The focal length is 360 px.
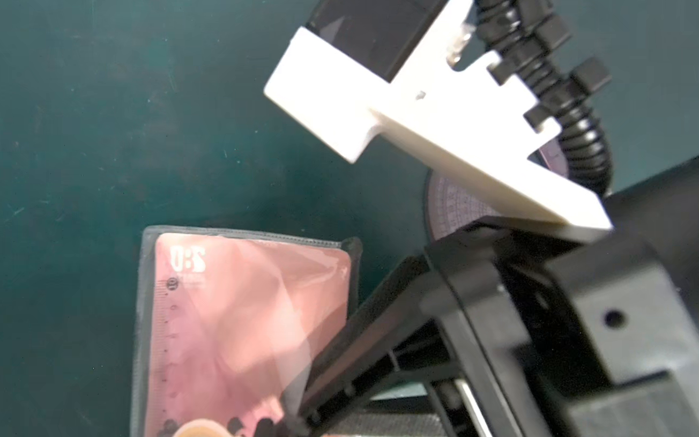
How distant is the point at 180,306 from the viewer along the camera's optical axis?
5.01 inches

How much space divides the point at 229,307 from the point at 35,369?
7.3cm

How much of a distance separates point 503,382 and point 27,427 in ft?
0.49

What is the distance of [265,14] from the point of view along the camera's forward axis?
0.594ft

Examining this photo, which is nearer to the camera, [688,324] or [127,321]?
[688,324]

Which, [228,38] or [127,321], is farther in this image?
[228,38]

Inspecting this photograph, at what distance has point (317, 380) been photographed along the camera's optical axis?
0.11 m

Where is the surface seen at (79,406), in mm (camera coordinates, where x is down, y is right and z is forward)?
(64, -97, 111)

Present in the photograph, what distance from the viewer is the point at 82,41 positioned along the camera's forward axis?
0.14 m

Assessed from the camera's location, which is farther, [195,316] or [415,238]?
[415,238]

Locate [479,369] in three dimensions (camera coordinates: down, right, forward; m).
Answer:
(0.032, 0.029, 0.087)

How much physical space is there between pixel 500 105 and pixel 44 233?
0.520 feet

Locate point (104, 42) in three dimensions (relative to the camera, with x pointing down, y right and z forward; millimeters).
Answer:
(-73, -109, 147)

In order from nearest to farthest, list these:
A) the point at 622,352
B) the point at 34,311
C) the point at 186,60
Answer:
1. the point at 622,352
2. the point at 34,311
3. the point at 186,60

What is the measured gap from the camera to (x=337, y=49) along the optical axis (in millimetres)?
97

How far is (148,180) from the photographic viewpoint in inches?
5.49

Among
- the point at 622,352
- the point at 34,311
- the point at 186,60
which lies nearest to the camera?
the point at 622,352

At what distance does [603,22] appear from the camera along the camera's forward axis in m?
0.27

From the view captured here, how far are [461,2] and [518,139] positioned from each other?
0.04 metres

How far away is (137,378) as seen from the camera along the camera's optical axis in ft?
0.39

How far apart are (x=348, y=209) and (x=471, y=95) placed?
0.265 ft

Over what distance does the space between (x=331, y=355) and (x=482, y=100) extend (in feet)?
0.26

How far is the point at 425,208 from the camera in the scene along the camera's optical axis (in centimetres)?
18.5
